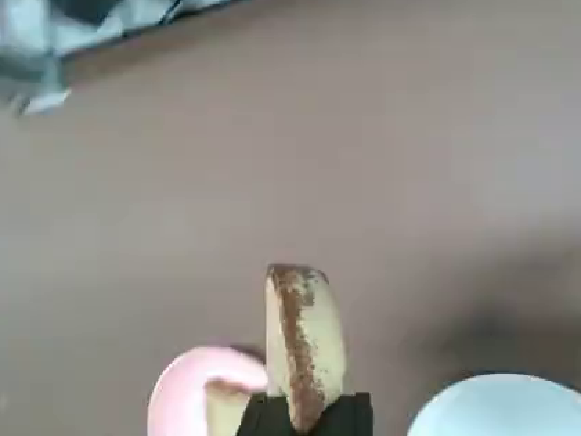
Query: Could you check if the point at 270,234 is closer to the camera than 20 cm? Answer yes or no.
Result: no
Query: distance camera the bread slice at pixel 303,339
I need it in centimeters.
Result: 13.7 cm
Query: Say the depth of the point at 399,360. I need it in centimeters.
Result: 44.9 cm
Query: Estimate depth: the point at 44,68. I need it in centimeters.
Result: 65.0 cm
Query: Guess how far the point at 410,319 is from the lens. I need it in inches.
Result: 17.4 in
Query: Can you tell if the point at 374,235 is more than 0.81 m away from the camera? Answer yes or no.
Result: no
